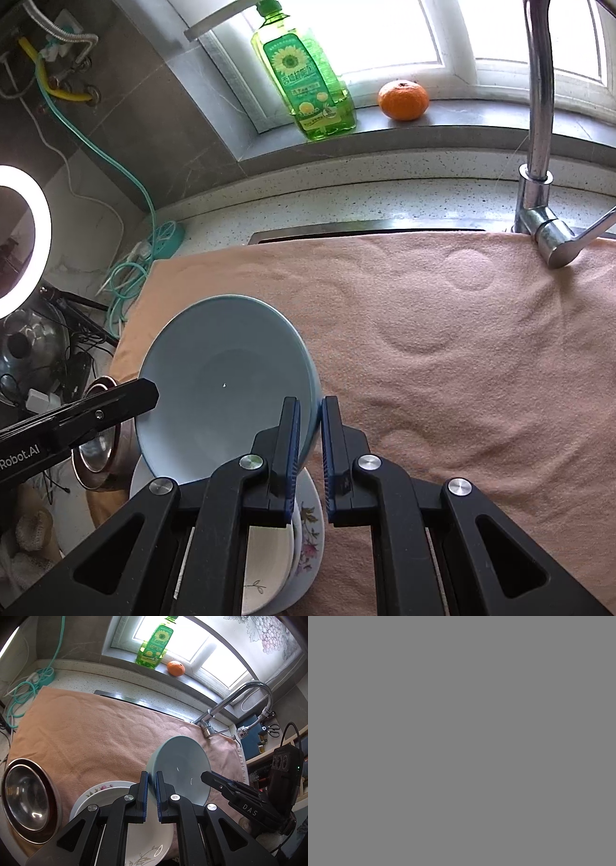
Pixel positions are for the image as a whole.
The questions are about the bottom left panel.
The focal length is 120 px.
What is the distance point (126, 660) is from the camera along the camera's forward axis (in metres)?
0.355

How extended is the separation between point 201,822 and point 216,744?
431 mm

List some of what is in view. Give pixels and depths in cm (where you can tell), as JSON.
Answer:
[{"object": "pink towel", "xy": [95, 735], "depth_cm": 25.0}, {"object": "orange", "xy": [175, 668], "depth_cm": 38.8}, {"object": "steel bowl", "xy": [26, 798]}, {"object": "chrome faucet", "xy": [225, 702], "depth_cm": 31.7}, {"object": "teal cable", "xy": [25, 689]}, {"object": "green soap bottle", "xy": [154, 644], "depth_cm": 29.1}]

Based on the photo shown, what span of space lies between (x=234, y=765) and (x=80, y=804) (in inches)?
22.71

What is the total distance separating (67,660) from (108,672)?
0.644ft

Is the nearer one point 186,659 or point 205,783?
point 205,783

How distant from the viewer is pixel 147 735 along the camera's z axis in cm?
30.9

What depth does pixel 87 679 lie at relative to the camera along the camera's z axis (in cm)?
34.9

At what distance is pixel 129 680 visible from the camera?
0.416 meters

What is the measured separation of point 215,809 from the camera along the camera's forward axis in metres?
0.061

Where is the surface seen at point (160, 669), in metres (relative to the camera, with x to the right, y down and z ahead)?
(0.032, -0.304, 0.412)

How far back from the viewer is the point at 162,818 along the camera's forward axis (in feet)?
0.213

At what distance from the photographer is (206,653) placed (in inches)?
15.15

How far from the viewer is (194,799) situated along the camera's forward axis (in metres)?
0.156

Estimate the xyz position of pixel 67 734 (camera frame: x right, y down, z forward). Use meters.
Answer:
(-0.191, -0.020, 0.219)

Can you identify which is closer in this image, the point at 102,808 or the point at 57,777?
the point at 102,808

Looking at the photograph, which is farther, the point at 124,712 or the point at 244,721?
the point at 244,721

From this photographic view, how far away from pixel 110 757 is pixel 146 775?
0.504 feet
